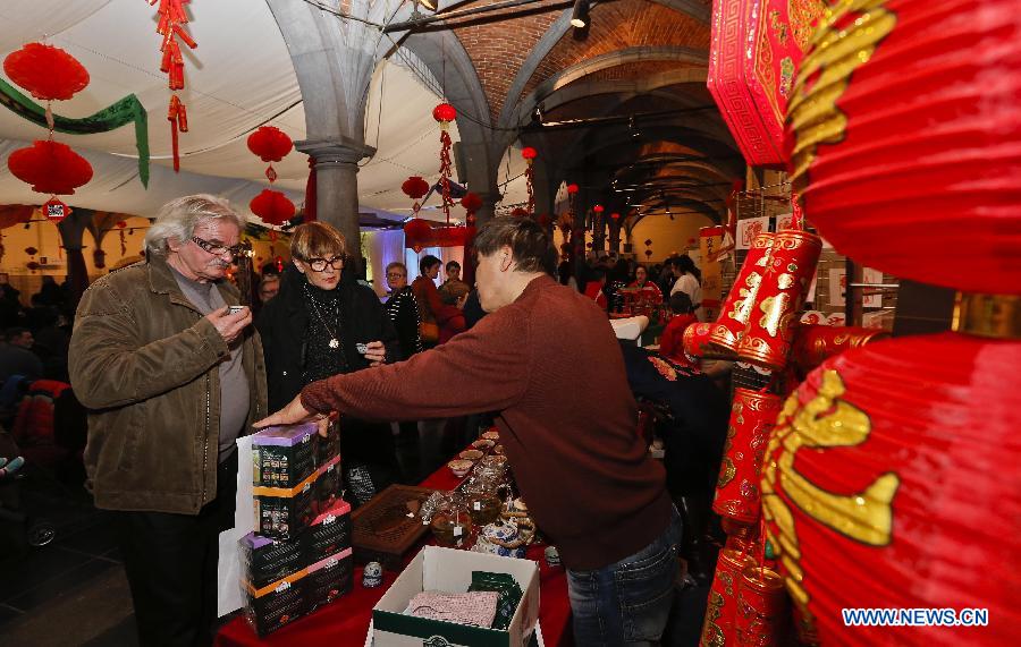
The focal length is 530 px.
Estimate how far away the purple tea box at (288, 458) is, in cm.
148.0
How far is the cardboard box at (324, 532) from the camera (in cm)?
166.5
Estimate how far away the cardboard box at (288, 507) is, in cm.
151.2
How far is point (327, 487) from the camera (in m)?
1.714
